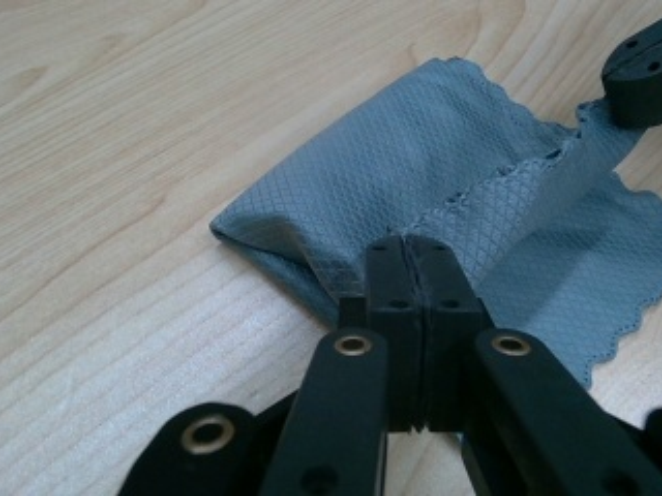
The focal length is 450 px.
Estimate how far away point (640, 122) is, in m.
0.134
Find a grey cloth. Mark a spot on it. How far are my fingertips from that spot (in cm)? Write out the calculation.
Where the fingertips would meet: pixel (398, 278), depth: about 11.4 cm
Grey cloth: pixel (441, 166), depth: about 16.8 cm
Forward = object depth - fingertip depth = 16.8 - 11.4 = 5.4 cm
Right of the fingertips: about 2.1 cm
Down from the fingertips: about -3.8 cm
Total distance = sqrt(forward^2 + right^2 + down^2) = sqrt(5.4^2 + 2.1^2 + (-3.8)^2) = 6.9 cm
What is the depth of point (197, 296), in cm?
14.3
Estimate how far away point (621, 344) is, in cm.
14.3
